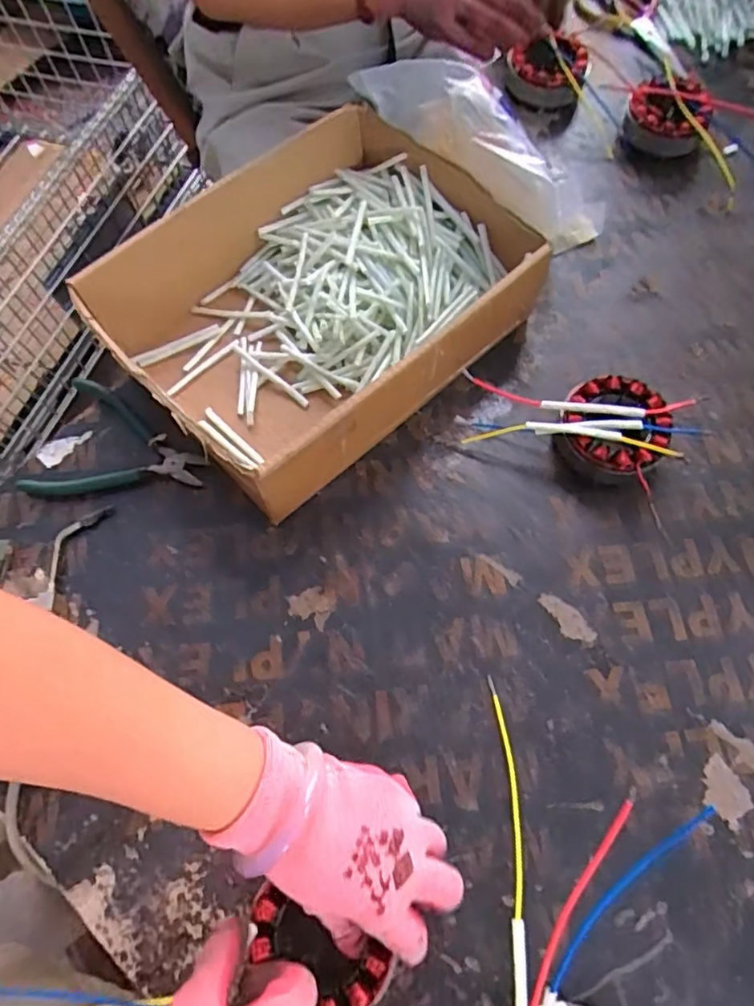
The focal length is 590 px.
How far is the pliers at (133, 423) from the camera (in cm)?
51.5
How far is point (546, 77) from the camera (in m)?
0.649
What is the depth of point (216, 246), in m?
0.473
